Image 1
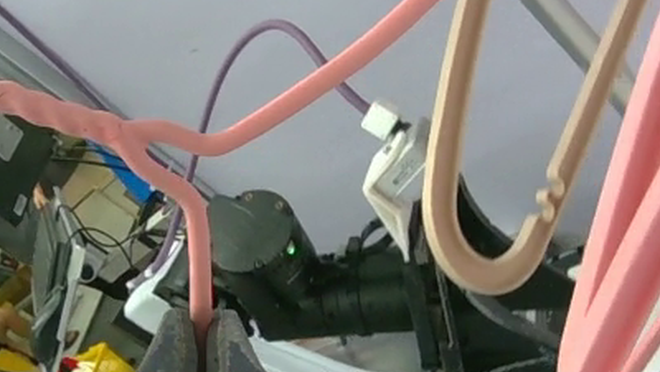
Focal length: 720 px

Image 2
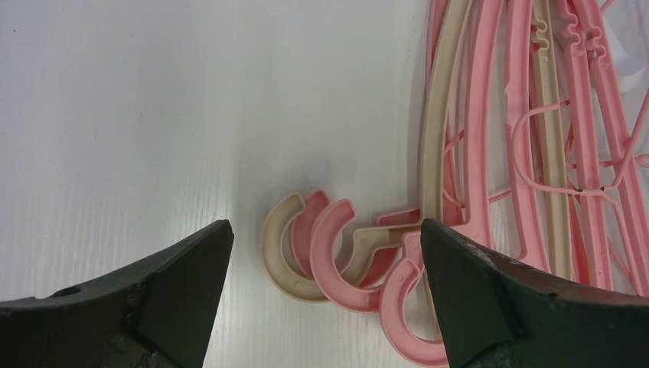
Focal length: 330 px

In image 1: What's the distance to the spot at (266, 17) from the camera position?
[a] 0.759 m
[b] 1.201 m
a
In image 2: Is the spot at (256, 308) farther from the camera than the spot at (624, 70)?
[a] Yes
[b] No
b
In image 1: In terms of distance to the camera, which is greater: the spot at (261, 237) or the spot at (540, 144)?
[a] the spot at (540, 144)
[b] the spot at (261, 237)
a
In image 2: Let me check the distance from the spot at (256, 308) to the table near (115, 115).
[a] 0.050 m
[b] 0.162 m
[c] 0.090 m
b
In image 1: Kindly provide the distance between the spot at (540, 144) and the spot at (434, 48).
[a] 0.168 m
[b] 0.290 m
a
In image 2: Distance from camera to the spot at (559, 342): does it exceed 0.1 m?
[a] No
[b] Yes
a
